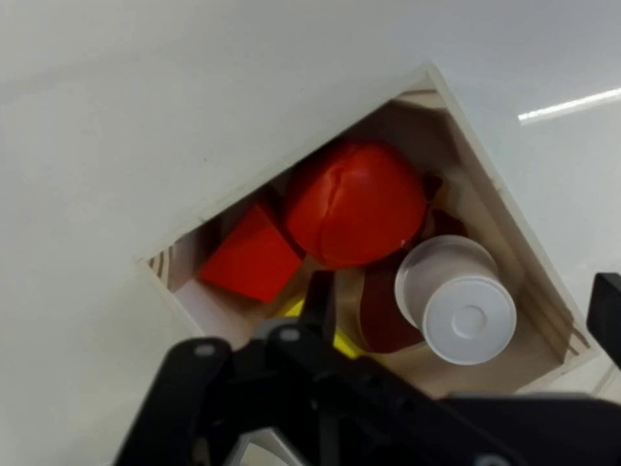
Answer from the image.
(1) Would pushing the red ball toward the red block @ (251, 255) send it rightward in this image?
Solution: No
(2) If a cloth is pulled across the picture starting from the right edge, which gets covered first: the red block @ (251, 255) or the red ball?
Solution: The red ball
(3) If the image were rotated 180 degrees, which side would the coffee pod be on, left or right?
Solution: Left
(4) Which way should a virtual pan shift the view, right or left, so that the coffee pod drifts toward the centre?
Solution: Right
